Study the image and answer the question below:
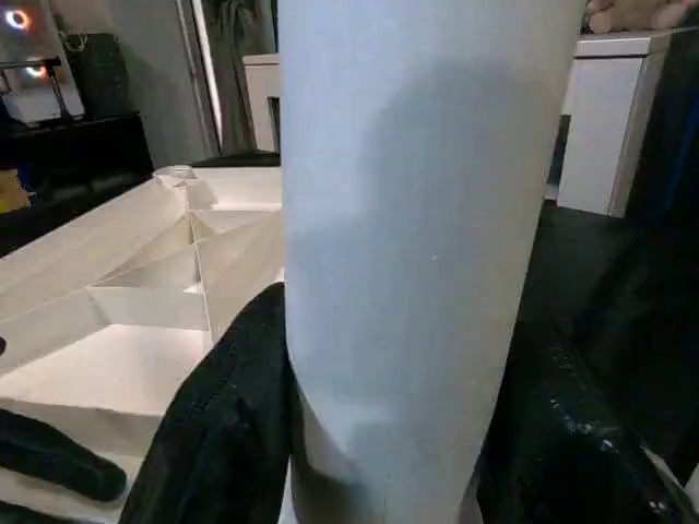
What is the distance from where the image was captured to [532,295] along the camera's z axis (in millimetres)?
357

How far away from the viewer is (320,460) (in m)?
0.076

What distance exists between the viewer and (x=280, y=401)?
0.238 ft

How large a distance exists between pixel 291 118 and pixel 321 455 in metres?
0.057

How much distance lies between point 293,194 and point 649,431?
0.259 meters

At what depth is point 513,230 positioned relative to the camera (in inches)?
2.33

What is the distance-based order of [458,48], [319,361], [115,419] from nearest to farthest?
1. [458,48]
2. [319,361]
3. [115,419]

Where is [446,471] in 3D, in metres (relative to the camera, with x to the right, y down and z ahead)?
(0.017, 0.036, 0.074)

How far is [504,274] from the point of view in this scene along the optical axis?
0.062 m

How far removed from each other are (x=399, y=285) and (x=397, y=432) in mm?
26

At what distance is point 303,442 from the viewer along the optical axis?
3.08 inches

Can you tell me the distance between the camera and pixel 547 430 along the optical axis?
0.215ft

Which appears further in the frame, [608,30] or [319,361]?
[608,30]

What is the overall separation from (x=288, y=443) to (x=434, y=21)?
0.072 meters

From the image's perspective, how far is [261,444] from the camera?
6.7 centimetres

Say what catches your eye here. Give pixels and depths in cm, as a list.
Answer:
- leg (415, 218): 5.5 cm

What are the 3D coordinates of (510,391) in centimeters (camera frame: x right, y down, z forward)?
(2.8, 2.2, 7.5)

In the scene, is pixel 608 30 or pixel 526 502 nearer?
pixel 526 502
